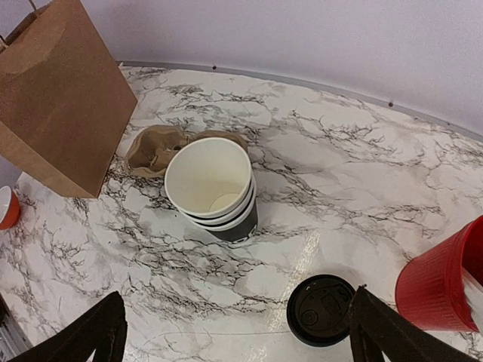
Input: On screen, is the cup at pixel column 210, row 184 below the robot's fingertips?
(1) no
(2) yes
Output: 1
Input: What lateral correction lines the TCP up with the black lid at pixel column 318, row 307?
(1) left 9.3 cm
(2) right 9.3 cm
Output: 2
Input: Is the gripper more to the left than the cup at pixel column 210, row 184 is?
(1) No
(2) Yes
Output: 1
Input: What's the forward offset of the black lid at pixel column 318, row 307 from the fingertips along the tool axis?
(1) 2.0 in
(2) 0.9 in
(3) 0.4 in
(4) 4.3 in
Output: 4
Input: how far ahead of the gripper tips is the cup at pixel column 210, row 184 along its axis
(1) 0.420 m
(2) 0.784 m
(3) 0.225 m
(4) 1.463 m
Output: 3
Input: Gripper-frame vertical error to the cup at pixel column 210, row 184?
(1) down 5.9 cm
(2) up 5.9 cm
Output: 1
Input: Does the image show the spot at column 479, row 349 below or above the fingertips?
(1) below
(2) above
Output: 1
